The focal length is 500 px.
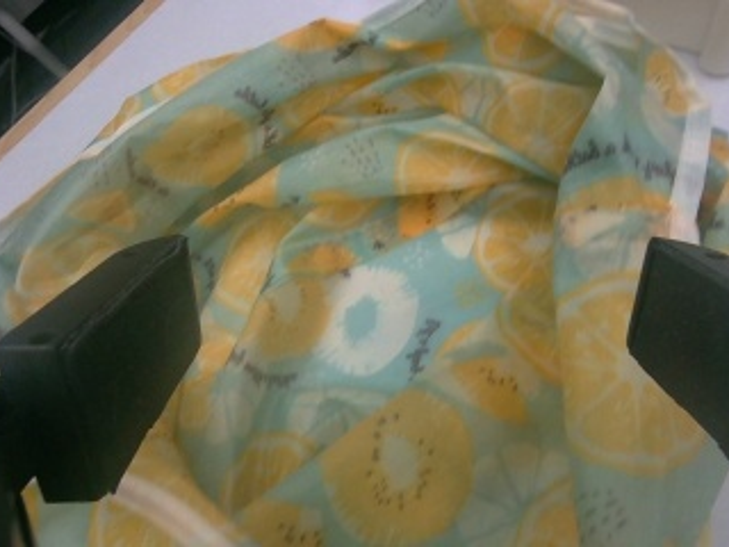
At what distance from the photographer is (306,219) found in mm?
210

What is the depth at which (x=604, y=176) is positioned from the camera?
0.448 feet

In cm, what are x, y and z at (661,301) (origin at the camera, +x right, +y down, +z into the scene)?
(5.2, 0.5, 8.5)

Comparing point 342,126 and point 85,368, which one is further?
point 342,126

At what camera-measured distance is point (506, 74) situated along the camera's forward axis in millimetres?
178

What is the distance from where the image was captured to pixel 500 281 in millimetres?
192

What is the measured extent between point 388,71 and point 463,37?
3.7cm

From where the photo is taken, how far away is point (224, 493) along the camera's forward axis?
6.71 inches

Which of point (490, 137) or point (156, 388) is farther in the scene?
point (490, 137)

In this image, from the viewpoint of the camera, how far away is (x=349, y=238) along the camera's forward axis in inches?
8.59

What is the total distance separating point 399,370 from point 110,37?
336 millimetres

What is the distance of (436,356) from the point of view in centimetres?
18.7

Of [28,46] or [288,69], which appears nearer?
[288,69]

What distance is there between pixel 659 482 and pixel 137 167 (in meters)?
0.21

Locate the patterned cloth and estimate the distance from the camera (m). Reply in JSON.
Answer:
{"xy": [399, 263], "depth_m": 0.210}

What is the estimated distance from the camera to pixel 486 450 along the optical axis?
0.15 m

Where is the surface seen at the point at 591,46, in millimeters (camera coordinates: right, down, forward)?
(65, -65, 139)

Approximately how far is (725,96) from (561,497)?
0.17 metres
